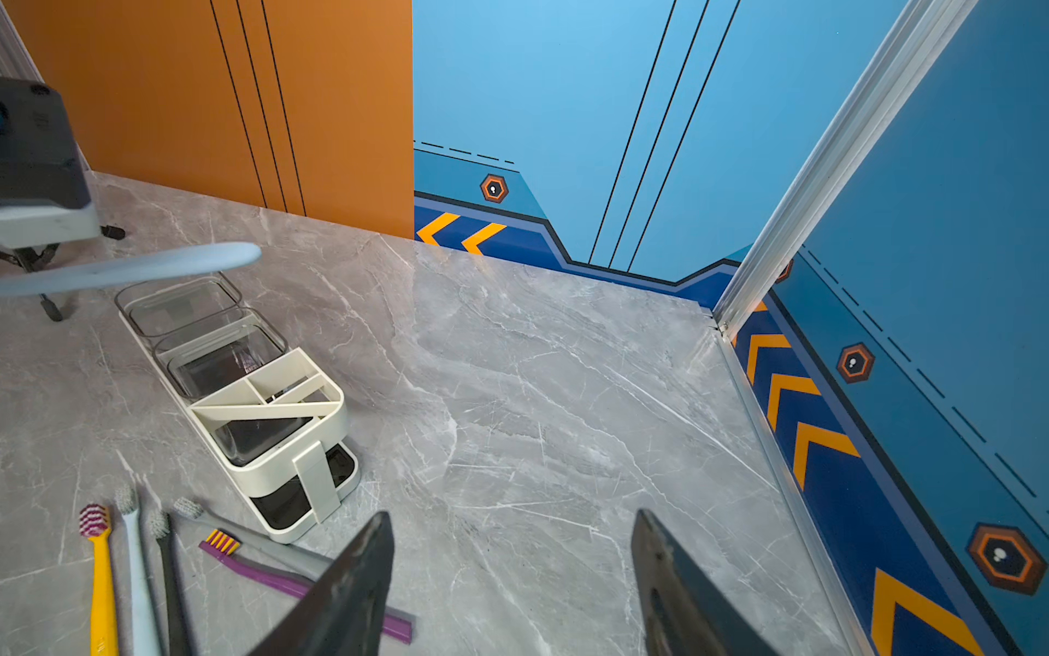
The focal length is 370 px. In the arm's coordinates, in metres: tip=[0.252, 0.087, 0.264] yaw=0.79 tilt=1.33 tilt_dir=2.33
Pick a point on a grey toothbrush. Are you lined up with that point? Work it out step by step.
Grey toothbrush: pixel (257, 541)
Going straight down, the gripper lands: below the image
Gap right in the image ≈ -0.175 m
Gap up in the image ≈ 0.076 m
Image right, in the arm's axes = (cos(yaw), sin(yaw)) = (cos(0.79), sin(0.79)) = (0.704, 0.710)
Image up, in the arm's axes = (-sin(yaw), cos(yaw)) = (-0.710, 0.704)
Move = gap right × image right + gap up × image up = -0.175 × (0.704, 0.710) + 0.076 × (-0.710, 0.704) = (-0.177, -0.071) m
New position = tip + move = (0.252, 0.087) + (-0.177, -0.071) = (0.075, 0.016) m
Distance to move = √((-0.177)² + (-0.071)²) = 0.191 m
Lined up (within 0.02 m)? 0.191 ≥ 0.02, so no
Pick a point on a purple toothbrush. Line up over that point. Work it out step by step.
Purple toothbrush: pixel (266, 574)
Going straight down, the gripper lands: below the image
Gap right in the image ≈ -0.156 m
Gap up in the image ≈ 0.054 m
Image right, in the arm's axes = (cos(yaw), sin(yaw)) = (cos(0.79), sin(0.79)) = (0.704, 0.710)
Image up, in the arm's axes = (-sin(yaw), cos(yaw)) = (-0.710, 0.704)
Move = gap right × image right + gap up × image up = -0.156 × (0.704, 0.710) + 0.054 × (-0.710, 0.704) = (-0.148, -0.073) m
New position = tip + move = (0.252, 0.087) + (-0.148, -0.073) = (0.104, 0.014) m
Distance to move = √((-0.148)² + (-0.073)²) = 0.165 m
Lined up before the move (within 0.02 m)? 0.165 ≥ 0.02, so no
